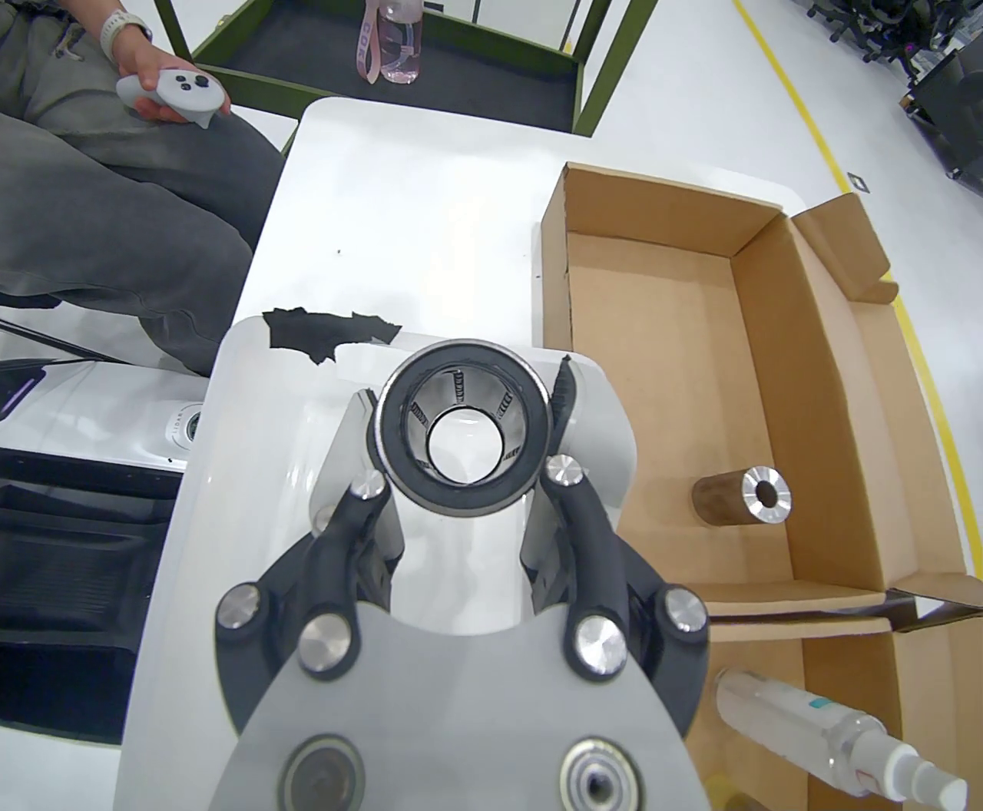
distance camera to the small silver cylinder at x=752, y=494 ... 235 mm
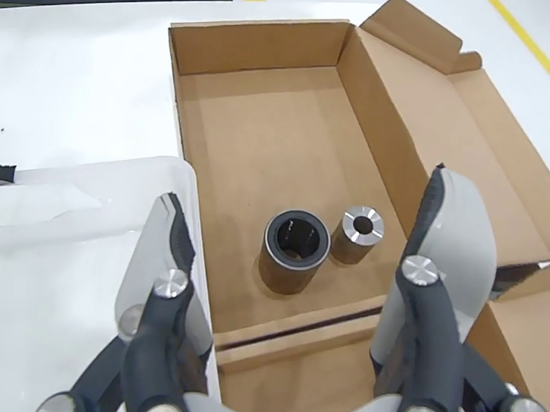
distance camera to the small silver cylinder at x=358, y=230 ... 323 mm
